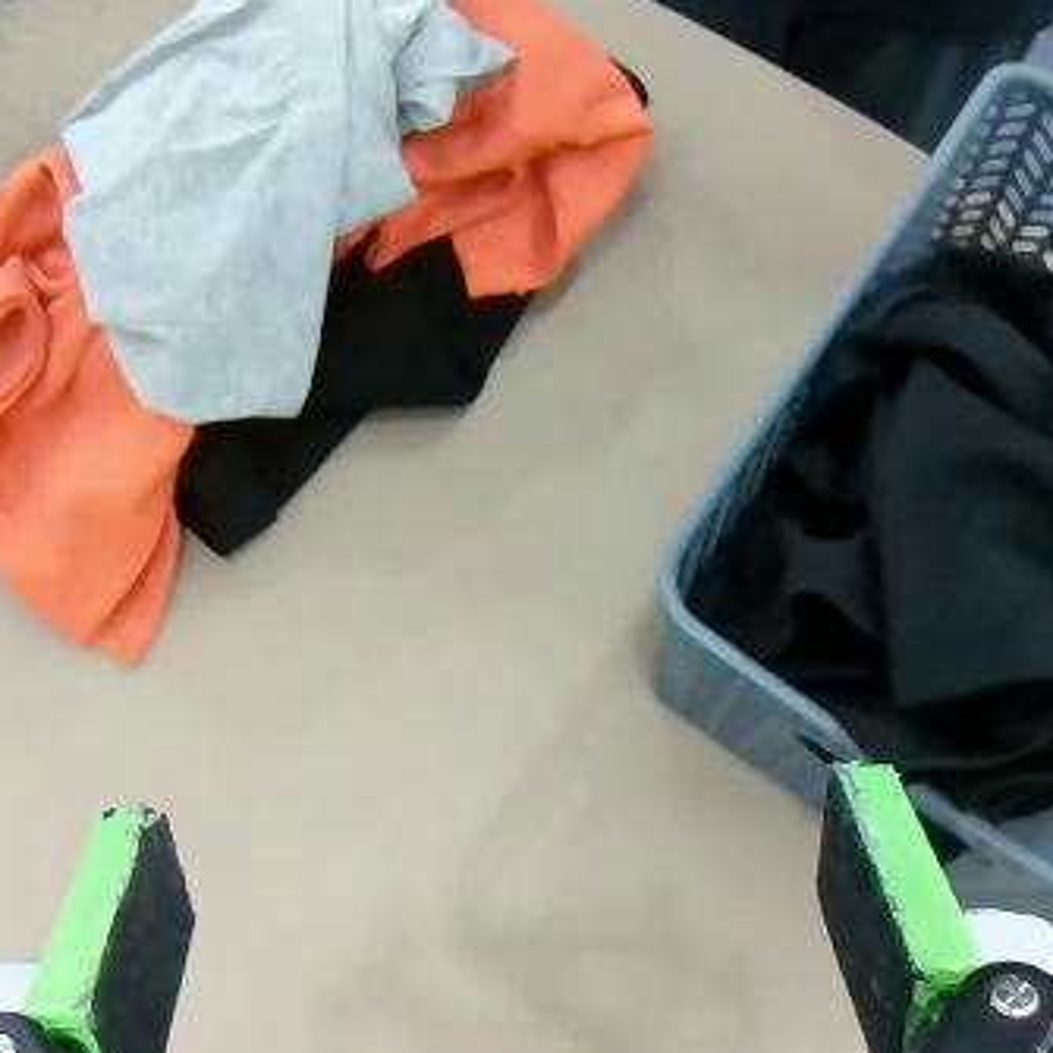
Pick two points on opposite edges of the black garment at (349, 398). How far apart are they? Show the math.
Real size ≈ 16.2 cm
Endpoints: (217, 552), (461, 269)
Apparent size = sqrt((461 - 217)^2 + (552 - 269)^2) = 374 px
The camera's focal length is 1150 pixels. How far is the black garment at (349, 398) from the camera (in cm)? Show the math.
Distance = focal length * real size / apparent size = 1150 * 16.2 / 374 = 49.8 cm
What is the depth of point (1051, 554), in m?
0.313
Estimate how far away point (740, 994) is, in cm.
42.2
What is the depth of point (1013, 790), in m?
0.349
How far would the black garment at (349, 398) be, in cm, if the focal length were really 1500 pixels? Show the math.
Distance = focal length * real size / apparent size = 1500 * 16.2 / 374 = 65.0 cm
